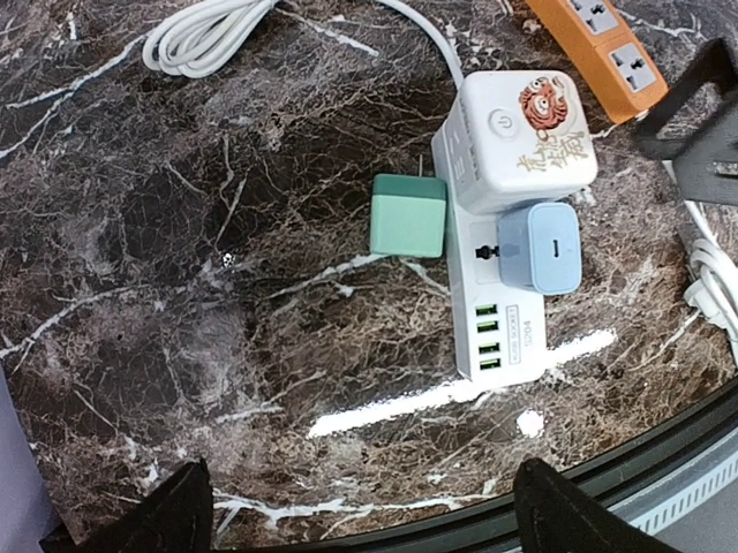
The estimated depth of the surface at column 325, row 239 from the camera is 239 millimeters.
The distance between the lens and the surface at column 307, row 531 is 244 millimeters.
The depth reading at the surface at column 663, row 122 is 141 millimeters.
